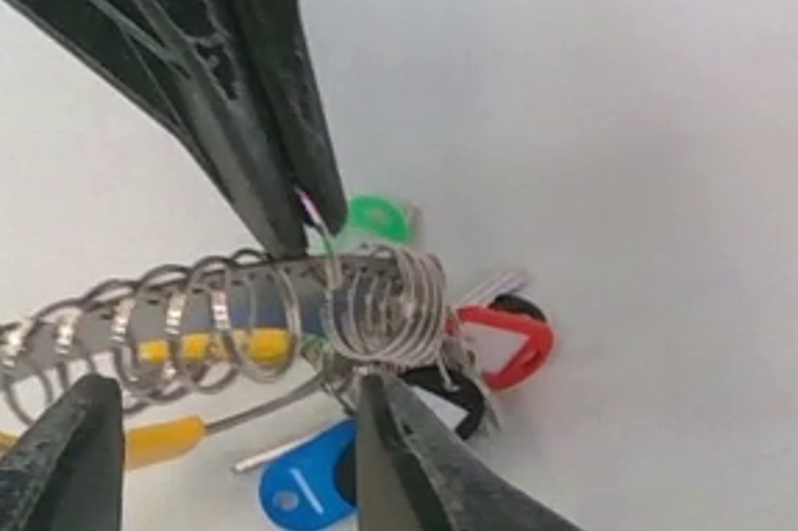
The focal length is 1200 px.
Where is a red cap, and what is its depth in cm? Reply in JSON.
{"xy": [510, 343], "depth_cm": 32.5}
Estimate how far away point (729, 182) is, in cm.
36.3
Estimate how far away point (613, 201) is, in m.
0.35
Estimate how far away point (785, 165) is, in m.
0.37
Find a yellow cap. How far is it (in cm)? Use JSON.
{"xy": [173, 440], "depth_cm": 30.1}
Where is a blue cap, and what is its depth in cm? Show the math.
Pixel: (304, 485)
Endpoints: (297, 443), (336, 523)
Span in the image = sqrt((336 - 297)^2 + (523 - 443)^2) = 89 px
Actual span: about 2.1 cm
Distance = focal length * actual span / span in the image = 1200 * 2.1 / 89 = 28.3 cm
